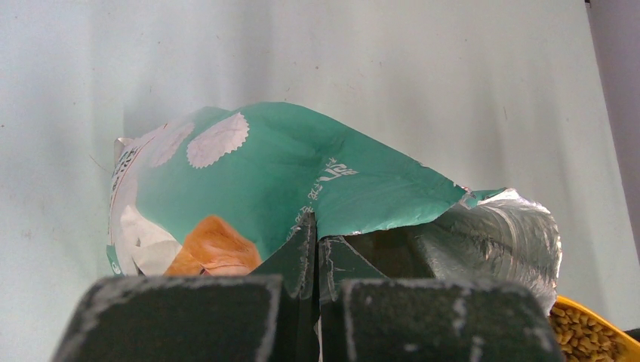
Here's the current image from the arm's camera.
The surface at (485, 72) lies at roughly 57 cm from the camera.
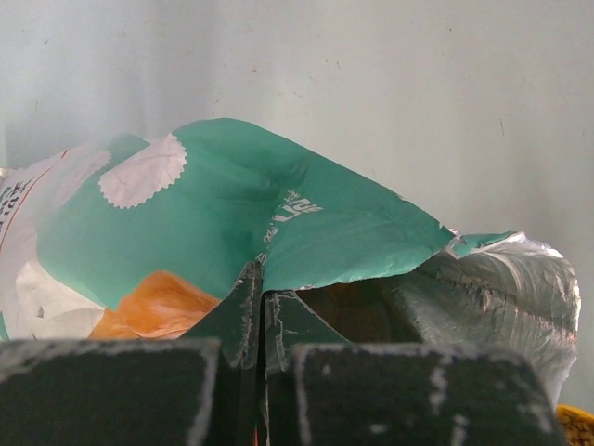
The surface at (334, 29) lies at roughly 49 cm from the camera.
